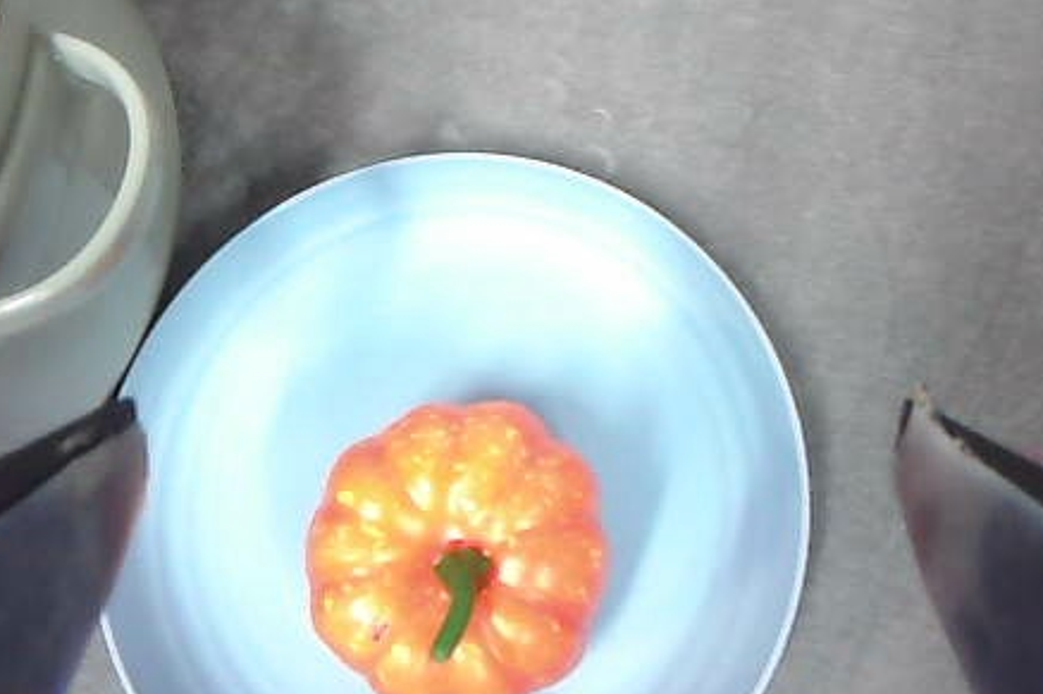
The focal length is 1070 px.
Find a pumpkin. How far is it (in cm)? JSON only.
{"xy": [459, 552], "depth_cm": 26.4}
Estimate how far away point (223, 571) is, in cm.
31.9
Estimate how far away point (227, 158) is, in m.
0.37
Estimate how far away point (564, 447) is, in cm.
28.2
